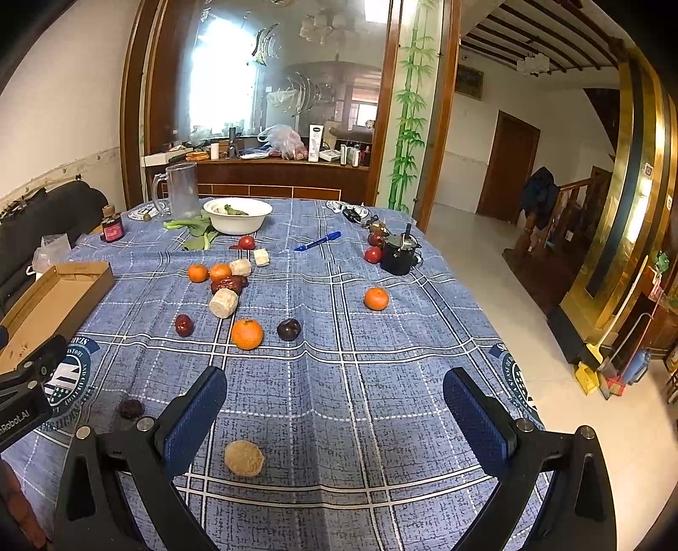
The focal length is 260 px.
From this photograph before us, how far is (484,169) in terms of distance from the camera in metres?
3.615

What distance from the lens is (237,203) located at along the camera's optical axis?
1.851 feet

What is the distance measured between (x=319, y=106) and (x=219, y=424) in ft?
4.100

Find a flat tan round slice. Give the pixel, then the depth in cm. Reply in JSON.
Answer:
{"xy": [243, 457], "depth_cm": 15.8}

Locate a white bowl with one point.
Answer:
[237,215]

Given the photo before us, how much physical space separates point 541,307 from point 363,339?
236.2 centimetres

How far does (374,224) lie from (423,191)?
61.2 cm

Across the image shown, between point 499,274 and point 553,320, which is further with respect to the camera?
point 499,274

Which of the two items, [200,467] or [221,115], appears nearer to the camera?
[200,467]

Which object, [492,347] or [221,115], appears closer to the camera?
[492,347]

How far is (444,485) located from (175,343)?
322 millimetres

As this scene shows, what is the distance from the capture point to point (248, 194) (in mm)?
1057

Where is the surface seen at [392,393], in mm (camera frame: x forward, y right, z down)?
(248, 59, 104)

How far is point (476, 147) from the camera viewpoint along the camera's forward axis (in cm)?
343.1

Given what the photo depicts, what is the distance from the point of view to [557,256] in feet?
7.090

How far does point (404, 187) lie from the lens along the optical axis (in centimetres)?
114.7

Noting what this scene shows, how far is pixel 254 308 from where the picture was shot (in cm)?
33.7

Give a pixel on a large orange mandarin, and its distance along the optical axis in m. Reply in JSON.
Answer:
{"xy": [247, 334], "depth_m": 0.267}

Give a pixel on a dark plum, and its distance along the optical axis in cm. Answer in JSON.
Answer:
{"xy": [289, 329], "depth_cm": 29.0}

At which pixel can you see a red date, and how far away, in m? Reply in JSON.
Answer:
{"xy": [184, 325], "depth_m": 0.274}

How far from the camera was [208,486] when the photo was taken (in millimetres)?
146

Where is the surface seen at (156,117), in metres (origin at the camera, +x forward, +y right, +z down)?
(0.943, -0.998, -0.975)
